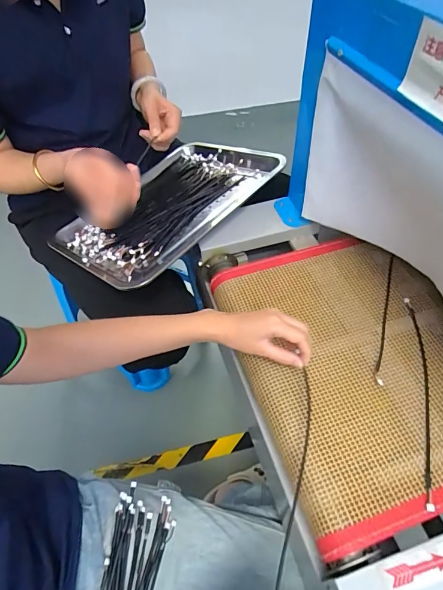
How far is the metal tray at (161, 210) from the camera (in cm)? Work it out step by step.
Opposite edges: (89, 272), (264, 151)
Physical span ≈ 39.5 cm
Apparent span = √((264 - 89)² + (272 - 151)²) = 213 px
Focal length ≈ 380 px
Depth = focal length · physical span / apparent span = 380 · 39.5 / 213 = 70.5 cm
